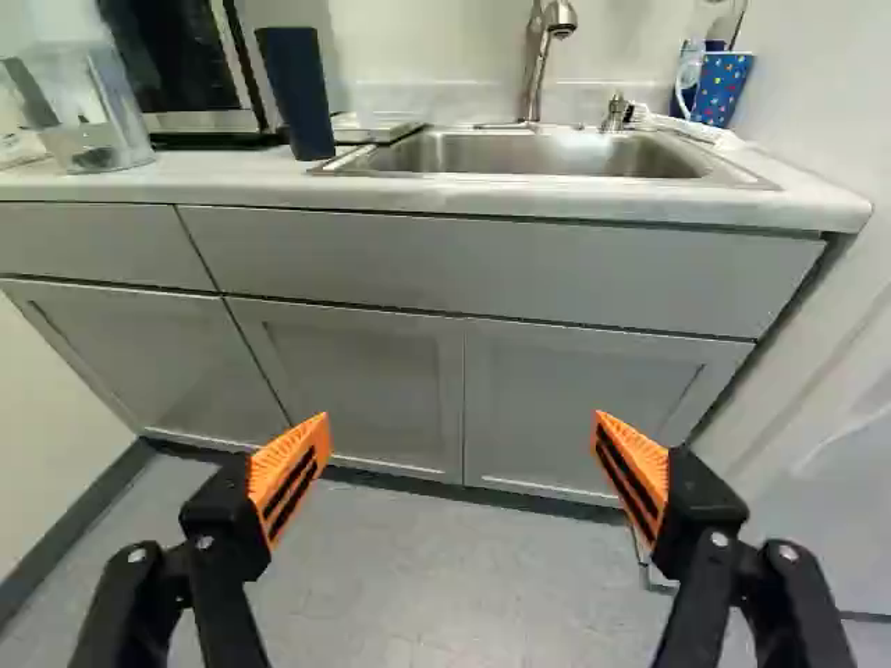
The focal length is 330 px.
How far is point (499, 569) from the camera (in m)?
0.871
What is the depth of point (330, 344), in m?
0.661
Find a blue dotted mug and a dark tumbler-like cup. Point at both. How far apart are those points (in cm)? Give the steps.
Blue dotted mug: pixel (720, 91), depth ~ 64.3 cm
Dark tumbler-like cup: pixel (295, 93), depth ~ 49.9 cm
Gap across the image ~ 77.9 cm
Depth gap = 64.3 - 49.9 = 14.4 cm
Total distance = sqrt(gap across the image**2 + depth gap**2) = sqrt(77.9**2 + 14.4**2) = 79.2 cm
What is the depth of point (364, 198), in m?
0.458
